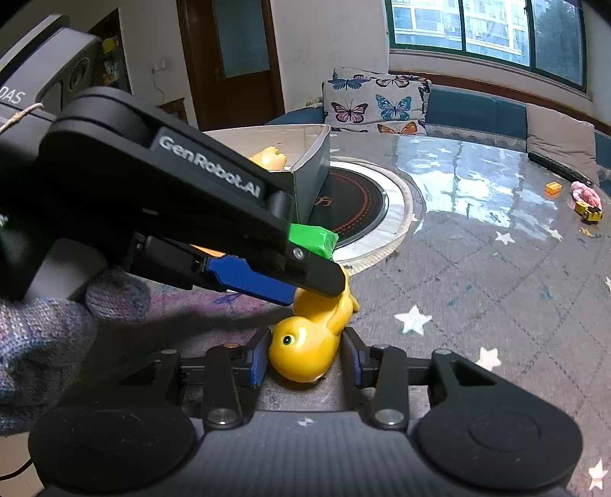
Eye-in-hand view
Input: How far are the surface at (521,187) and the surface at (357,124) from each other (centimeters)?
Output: 129.9 centimeters
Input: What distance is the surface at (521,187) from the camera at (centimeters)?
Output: 32.2 centimeters
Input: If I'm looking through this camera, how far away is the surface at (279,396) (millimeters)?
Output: 148 millimeters
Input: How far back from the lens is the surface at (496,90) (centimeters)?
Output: 144.4 centimeters
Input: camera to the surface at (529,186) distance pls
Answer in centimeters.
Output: 32.4 centimeters
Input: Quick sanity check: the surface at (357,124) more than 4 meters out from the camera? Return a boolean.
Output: false
